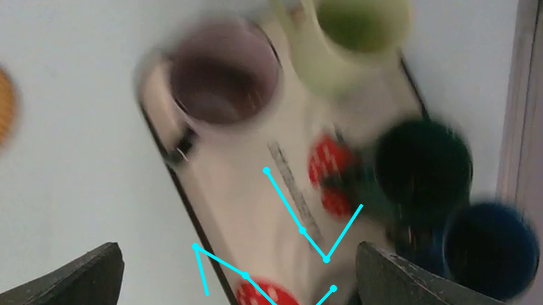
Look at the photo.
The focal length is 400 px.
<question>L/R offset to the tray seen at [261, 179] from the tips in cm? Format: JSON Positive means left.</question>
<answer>{"left_cm": -2.1}</answer>
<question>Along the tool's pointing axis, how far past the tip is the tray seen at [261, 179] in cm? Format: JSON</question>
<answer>{"value_cm": 18.4}</answer>
